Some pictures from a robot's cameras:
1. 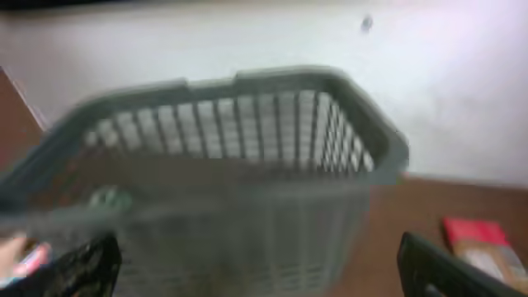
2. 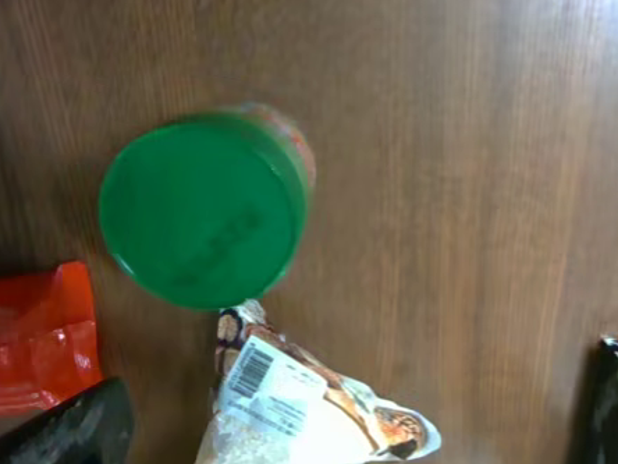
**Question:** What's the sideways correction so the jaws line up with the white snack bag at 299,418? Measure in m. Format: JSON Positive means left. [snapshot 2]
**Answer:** {"left_m": 0.037}

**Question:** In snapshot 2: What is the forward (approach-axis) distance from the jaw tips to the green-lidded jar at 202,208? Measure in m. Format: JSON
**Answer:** {"estimate_m": 0.068}

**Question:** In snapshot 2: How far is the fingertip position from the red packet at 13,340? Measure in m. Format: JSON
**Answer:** {"estimate_m": 0.222}

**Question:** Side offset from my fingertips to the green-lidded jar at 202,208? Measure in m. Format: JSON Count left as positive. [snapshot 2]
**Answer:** {"left_m": 0.056}

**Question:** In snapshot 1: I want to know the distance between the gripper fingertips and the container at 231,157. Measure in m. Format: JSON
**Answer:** {"estimate_m": 0.447}

